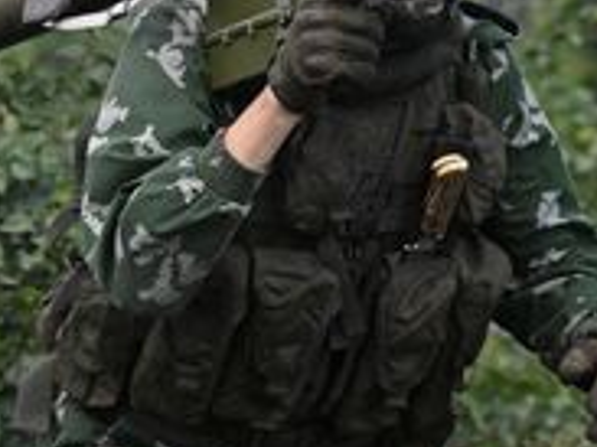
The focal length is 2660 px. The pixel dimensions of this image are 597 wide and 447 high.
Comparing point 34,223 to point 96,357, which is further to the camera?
point 34,223

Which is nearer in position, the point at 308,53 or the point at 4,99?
the point at 308,53

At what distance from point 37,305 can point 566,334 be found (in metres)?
1.67

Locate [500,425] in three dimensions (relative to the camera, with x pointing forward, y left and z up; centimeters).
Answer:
(672, -50, -51)

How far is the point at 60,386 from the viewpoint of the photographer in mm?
4207

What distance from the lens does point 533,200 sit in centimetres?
431

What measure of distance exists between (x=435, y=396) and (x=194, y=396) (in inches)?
17.6

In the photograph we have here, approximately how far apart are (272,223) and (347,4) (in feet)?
1.39

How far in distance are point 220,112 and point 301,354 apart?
39cm

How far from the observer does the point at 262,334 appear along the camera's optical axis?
12.8 ft

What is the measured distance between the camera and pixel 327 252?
3.97 metres

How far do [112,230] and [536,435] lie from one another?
122 inches

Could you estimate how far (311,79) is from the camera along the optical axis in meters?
3.62

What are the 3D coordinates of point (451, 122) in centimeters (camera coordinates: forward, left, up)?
(406, -23, 15)

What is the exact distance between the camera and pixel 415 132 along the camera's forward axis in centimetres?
400

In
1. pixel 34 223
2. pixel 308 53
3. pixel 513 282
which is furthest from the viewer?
pixel 34 223

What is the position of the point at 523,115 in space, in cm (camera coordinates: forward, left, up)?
(430, -36, 17)

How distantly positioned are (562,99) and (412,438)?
12.4ft

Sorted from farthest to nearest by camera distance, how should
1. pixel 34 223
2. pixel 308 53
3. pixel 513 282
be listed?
1. pixel 34 223
2. pixel 513 282
3. pixel 308 53

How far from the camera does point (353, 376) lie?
4.07 metres

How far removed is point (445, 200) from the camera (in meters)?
4.01

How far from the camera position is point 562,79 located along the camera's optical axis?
819cm

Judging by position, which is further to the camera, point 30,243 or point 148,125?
point 30,243
